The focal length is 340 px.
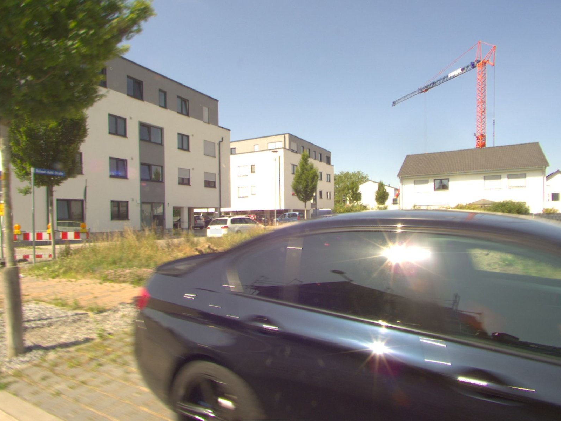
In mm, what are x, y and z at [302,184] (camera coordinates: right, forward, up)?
(1781, 28465, 2080)

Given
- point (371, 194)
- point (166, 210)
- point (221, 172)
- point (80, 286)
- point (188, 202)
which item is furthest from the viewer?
point (371, 194)

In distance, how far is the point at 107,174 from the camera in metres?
22.8

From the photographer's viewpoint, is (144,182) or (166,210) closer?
(144,182)

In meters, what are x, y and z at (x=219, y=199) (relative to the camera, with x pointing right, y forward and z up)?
(-5.94, 33.36, 0.99)

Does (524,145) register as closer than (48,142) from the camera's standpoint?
No

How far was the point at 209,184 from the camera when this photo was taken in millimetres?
32177

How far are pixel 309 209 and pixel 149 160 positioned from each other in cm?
3040

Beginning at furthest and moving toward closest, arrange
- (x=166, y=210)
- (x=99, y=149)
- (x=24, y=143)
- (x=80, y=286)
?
1. (x=166, y=210)
2. (x=99, y=149)
3. (x=24, y=143)
4. (x=80, y=286)

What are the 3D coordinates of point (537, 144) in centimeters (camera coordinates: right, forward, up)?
(2943, 4048, 728)

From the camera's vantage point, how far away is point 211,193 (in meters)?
32.3

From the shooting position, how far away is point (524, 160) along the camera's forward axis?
123ft

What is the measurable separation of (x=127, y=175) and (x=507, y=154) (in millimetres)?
40004

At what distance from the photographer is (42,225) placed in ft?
63.1

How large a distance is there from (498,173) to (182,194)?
32.5 m

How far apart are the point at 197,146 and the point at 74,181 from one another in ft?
38.6

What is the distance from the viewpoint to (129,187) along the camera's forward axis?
79.8 ft

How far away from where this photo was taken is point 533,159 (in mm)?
37044

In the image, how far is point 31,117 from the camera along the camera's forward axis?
4744 mm

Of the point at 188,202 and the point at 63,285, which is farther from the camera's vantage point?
the point at 188,202

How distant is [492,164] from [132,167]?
36587 millimetres

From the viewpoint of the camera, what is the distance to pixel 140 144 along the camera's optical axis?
25.2m

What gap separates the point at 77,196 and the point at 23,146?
1126 cm
